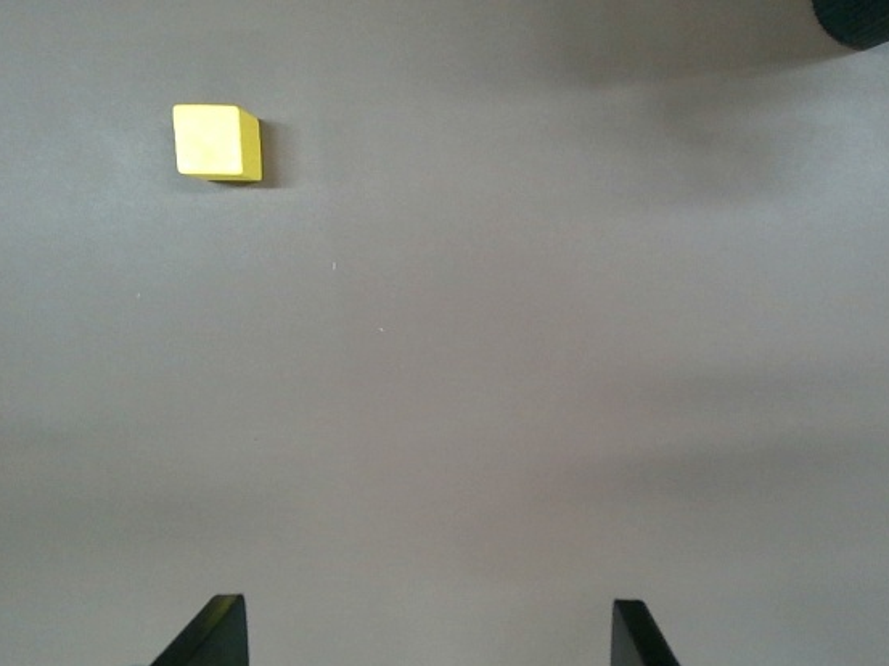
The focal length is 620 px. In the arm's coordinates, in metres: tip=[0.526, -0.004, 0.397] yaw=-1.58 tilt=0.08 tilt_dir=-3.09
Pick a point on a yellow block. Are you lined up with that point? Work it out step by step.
Yellow block: pixel (217, 135)
Spot straight below the gripper: (457, 369)
Offset right in the picture ≈ -0.173 m
Offset up in the picture ≈ 0.189 m
Picture right, in the arm's axes = (cos(yaw), sin(yaw)) = (cos(-1.58), sin(-1.58)) = (-0.009, -1.000)
Picture up, in the arm's axes = (-sin(yaw), cos(yaw)) = (1.000, -0.009)
Move = offset right · picture right + offset up · picture up = -0.173 · (-0.009, -1.000) + 0.189 · (1.000, -0.009) = (0.191, 0.171) m
Target = tip + move = (0.526, -0.004) + (0.191, 0.171) = (0.717, 0.167) m
Length of the move = √(0.191² + 0.171²) = 0.256 m
Lined up (within 0.02 m)? 0.256 ≥ 0.02, so no
